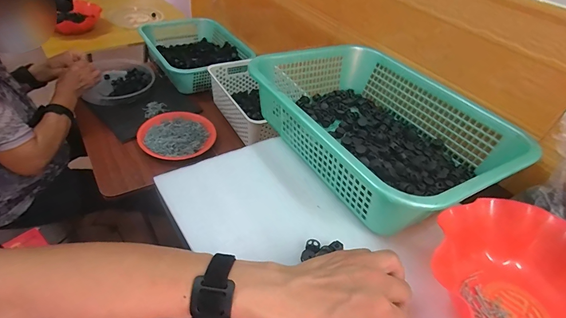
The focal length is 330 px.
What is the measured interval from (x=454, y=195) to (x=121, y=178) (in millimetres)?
649

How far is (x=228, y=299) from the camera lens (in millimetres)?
270

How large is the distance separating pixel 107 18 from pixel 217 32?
1.518 feet

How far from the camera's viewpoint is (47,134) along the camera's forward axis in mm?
704

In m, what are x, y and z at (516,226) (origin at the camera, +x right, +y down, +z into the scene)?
(0.288, 0.084, 0.425)

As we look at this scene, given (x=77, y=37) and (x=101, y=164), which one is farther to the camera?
(x=77, y=37)

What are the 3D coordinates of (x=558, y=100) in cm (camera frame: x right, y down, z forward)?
(37.6, -8.0, 47.7)

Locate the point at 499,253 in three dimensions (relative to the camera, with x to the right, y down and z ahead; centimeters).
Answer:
(26.9, 11.8, 42.5)

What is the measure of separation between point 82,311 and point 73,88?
69.4cm

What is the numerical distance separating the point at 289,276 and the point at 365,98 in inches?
19.38

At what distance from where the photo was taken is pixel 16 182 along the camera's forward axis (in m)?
0.741

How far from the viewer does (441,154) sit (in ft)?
1.880

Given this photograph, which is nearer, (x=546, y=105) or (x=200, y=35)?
(x=546, y=105)

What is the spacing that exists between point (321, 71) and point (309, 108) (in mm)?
95

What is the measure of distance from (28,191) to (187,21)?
845 millimetres

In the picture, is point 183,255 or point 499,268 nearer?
point 183,255

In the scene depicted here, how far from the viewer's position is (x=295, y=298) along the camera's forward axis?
0.924 feet

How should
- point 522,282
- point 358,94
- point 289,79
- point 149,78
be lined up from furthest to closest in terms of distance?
point 149,78 → point 358,94 → point 289,79 → point 522,282

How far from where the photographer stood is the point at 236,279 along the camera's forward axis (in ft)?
0.918

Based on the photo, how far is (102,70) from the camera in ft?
3.306

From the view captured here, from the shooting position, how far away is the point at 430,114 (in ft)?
2.023

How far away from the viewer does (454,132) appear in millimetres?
579

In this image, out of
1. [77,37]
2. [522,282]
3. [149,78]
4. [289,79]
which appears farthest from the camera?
[77,37]
